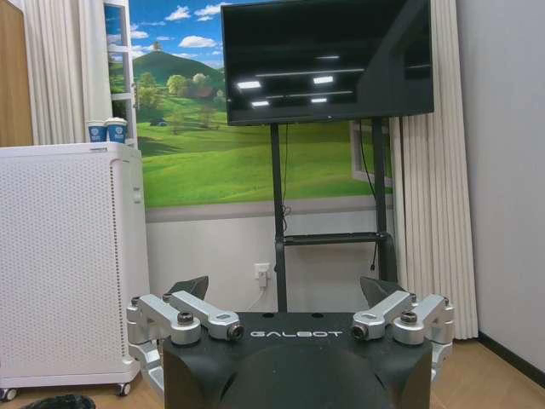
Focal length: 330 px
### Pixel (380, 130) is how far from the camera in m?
1.64 meters

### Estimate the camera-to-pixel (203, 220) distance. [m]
1.81 meters

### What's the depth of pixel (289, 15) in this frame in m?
1.52 meters

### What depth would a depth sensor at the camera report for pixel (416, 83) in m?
1.51 meters

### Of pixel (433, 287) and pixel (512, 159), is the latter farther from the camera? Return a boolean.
False

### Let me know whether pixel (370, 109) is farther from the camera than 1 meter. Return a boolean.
True

